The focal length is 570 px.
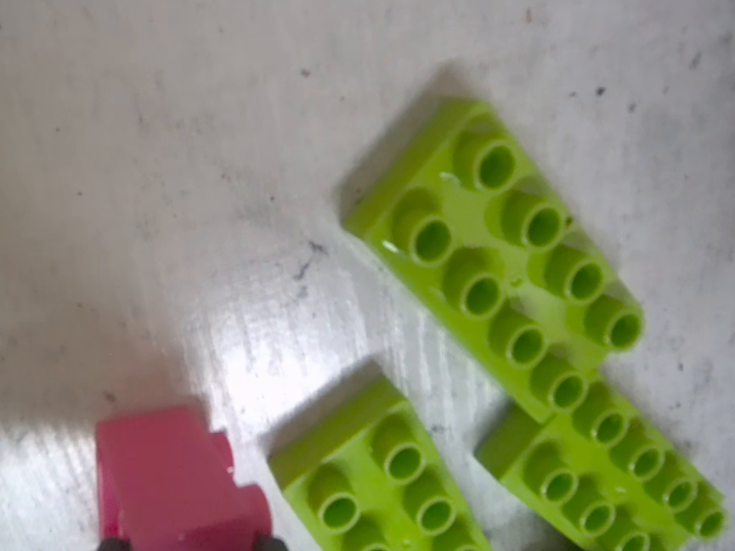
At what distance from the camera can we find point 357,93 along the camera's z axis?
0.11 meters

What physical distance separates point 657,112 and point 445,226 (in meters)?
0.06

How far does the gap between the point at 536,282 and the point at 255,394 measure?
59 mm

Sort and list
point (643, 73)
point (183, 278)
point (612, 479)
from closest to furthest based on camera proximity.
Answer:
point (183, 278), point (643, 73), point (612, 479)

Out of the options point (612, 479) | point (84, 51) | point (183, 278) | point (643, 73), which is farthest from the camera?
point (612, 479)

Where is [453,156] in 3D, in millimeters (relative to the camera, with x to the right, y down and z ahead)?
(14, -20, 109)

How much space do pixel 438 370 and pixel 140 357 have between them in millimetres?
66

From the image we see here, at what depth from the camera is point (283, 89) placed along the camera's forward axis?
0.10m

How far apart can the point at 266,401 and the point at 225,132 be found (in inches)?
2.08

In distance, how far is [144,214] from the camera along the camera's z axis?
94mm

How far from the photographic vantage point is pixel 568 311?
5.26 inches

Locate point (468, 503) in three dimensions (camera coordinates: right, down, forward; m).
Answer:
(0.022, 0.052, 0.155)

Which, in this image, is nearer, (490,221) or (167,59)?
(167,59)

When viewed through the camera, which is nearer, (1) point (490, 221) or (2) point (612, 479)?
(1) point (490, 221)

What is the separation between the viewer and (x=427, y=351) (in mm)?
134

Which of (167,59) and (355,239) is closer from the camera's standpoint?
(167,59)

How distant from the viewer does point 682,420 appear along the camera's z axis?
17.8 centimetres

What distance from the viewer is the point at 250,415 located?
0.388ft

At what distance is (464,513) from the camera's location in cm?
14.0

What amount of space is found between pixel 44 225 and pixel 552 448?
11.7 cm

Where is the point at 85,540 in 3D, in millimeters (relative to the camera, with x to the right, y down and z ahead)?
(-57, 52, 109)

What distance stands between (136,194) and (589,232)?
0.10 metres

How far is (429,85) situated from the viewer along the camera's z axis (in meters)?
0.11
